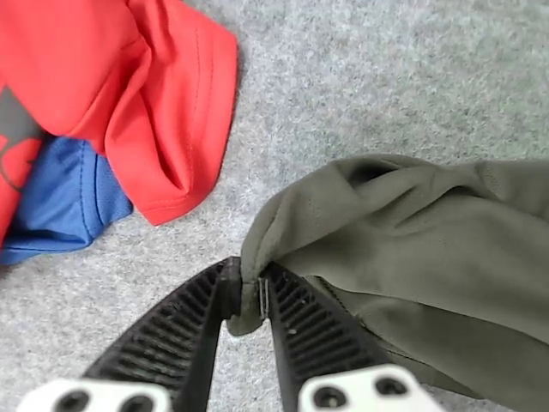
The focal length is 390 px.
* **the spot at (80, 180) depth:** 18 centimeters.
* **the spot at (275, 279) distance to camera:** 12 centimeters.
* **the spot at (32, 194) observed depth:** 18 centimeters.
* **camera depth of the spot at (437, 269):** 17 centimeters.
* **depth of the spot at (448, 139):** 18 centimeters.
